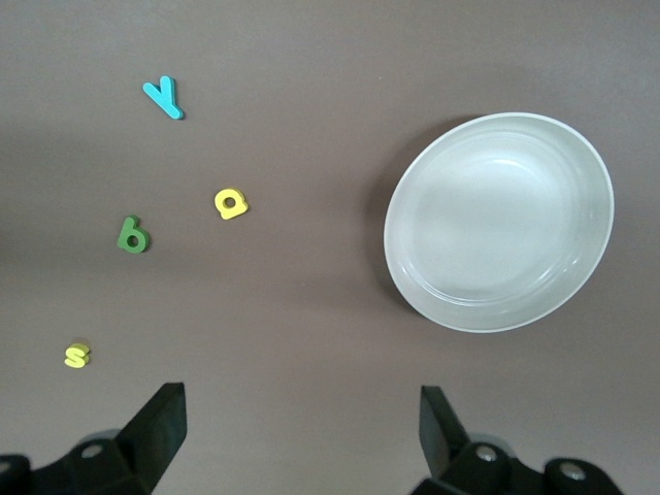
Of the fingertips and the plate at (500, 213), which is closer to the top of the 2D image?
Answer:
The plate at (500, 213) is closer to the top edge than the fingertips.
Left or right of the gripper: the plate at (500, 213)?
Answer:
For the plate at (500, 213), it's right.
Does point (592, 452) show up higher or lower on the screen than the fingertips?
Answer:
Point (592, 452) is lower in the picture.
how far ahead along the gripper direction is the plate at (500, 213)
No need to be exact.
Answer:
The plate at (500, 213) is 20 centimetres ahead.
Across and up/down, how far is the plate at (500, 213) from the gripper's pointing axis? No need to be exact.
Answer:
Shift 16 centimetres to the right and 7 centimetres up.
